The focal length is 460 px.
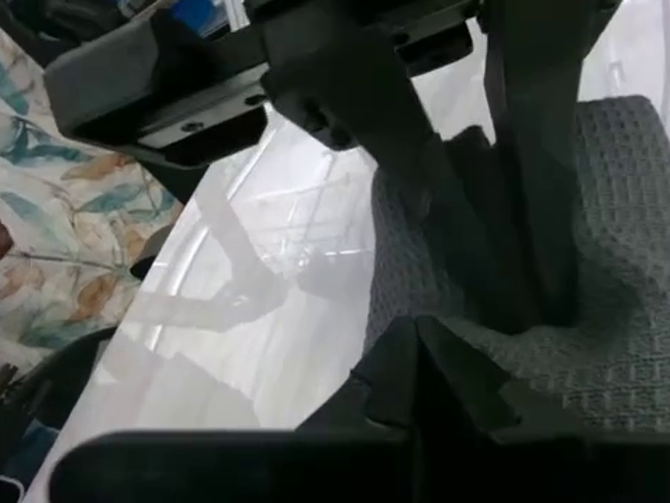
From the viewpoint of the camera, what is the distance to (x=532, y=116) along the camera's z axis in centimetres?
10.9

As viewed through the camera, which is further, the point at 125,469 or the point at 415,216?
the point at 415,216

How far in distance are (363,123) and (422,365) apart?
6.3 cm

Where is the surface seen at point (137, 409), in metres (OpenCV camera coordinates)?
(-0.081, 0.065, 0.194)

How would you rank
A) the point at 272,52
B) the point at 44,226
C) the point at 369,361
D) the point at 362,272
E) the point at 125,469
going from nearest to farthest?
the point at 125,469
the point at 369,361
the point at 272,52
the point at 362,272
the point at 44,226

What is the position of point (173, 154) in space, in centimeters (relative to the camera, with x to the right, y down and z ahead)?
(-5.0, -3.0, 14.6)

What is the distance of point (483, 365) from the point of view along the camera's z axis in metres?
0.08

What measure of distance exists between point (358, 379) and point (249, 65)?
8.7 cm

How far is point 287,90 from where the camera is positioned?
4.48 inches

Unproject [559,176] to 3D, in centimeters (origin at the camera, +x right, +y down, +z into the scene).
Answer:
(6.0, -2.0, 11.7)

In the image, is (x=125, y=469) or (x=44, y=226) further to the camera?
(x=44, y=226)

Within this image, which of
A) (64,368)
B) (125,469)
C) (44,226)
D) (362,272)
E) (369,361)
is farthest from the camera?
(44,226)

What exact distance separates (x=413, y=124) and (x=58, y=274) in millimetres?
2016

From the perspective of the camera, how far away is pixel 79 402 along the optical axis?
0.22 meters

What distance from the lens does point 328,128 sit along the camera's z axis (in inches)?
4.87

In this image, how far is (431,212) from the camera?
0.409ft

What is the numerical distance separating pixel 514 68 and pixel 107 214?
208.2 centimetres

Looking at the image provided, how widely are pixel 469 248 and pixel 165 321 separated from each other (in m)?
0.16

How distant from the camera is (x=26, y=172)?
1.80 metres

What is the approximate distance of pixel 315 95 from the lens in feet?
0.37

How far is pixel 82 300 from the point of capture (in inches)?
73.27

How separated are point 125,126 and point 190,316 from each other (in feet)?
0.36
